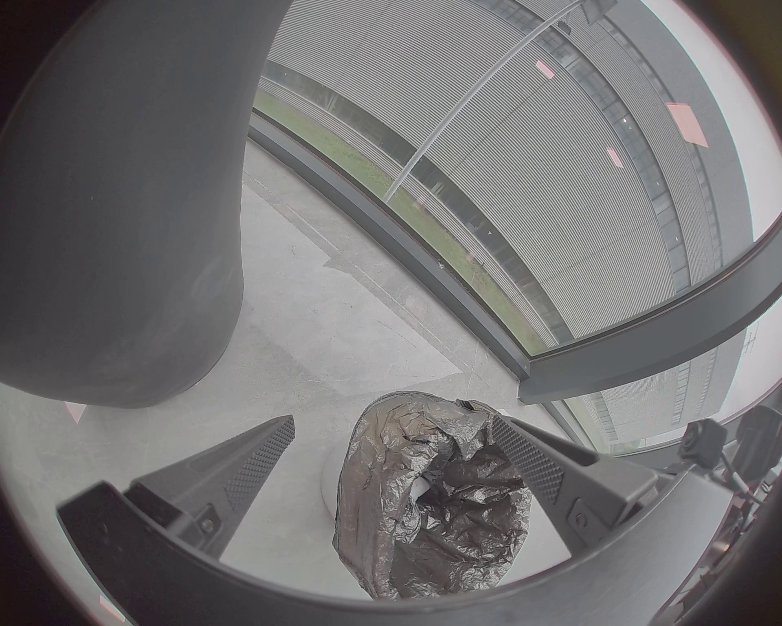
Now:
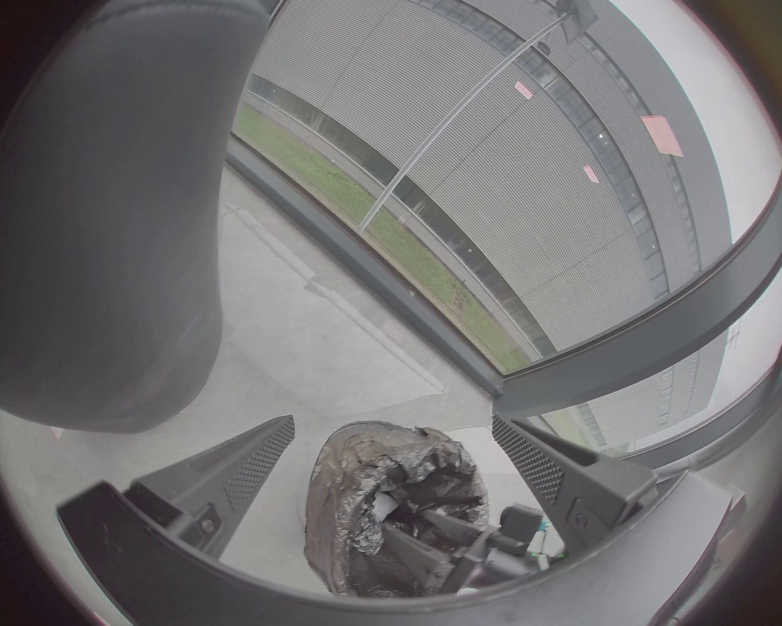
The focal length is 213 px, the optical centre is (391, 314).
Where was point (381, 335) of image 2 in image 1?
[409, 307]
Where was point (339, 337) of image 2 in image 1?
[367, 307]
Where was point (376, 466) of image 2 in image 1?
[428, 441]
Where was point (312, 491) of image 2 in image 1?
[347, 472]
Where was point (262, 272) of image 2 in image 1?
[285, 238]
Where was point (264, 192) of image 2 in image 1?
[286, 160]
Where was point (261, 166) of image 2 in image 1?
[282, 135]
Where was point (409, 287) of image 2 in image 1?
[438, 259]
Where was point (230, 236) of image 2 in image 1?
[251, 202]
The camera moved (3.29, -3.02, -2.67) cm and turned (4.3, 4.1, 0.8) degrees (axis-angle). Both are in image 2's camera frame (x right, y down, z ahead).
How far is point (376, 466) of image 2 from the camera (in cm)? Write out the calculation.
In image 1: (428, 441)
Lens distortion: too large to triangulate
Estimated depth ≈ 17.3 cm
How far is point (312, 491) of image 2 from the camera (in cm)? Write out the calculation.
In image 1: (347, 472)
Lens distortion: too large to triangulate
Estimated depth ≈ 16.5 cm
